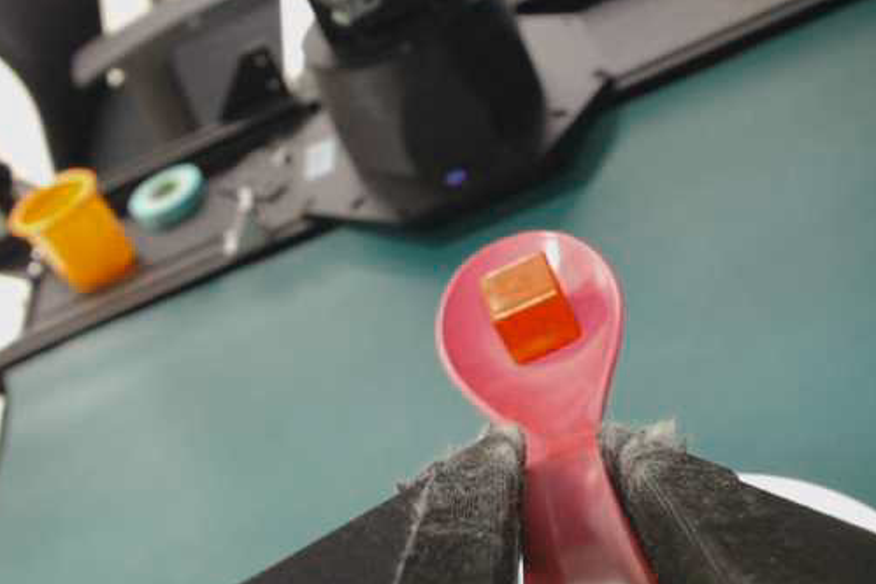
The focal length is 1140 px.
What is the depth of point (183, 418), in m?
0.63
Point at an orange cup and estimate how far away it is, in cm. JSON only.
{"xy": [74, 227], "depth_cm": 74.2}
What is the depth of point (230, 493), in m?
0.57
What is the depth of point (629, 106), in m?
0.70
